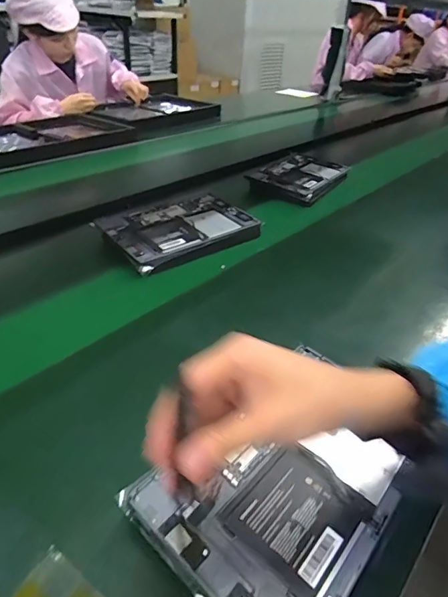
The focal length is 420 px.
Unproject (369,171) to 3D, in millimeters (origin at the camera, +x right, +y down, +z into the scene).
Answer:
(388, -340, 1073)

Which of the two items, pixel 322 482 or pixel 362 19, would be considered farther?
pixel 362 19

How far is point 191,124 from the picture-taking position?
143.4 cm

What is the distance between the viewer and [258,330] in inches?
22.91

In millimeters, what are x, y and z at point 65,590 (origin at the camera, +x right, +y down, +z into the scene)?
(-115, 212, 330)

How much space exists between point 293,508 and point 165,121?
1.32m

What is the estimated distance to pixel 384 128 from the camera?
60.91 inches

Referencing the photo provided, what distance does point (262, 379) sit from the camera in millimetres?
262

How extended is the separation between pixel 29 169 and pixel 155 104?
28.07 inches

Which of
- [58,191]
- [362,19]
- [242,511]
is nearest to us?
[242,511]

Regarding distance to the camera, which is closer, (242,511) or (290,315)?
(242,511)

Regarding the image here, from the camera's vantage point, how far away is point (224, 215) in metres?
0.79

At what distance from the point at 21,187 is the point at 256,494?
0.96 metres

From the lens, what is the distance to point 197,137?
144.4cm

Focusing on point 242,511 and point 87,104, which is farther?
point 87,104

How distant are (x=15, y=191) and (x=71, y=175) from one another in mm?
154

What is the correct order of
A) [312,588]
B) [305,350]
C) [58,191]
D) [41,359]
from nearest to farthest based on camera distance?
[312,588]
[305,350]
[41,359]
[58,191]

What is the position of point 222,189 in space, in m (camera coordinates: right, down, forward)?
(-0.003, -0.259, 0.970)

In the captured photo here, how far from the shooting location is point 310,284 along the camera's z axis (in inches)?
25.51

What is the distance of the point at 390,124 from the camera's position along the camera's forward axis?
1.54 metres

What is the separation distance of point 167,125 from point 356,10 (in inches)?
59.80

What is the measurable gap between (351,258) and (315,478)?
0.44 m

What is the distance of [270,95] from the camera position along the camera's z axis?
2.01 meters
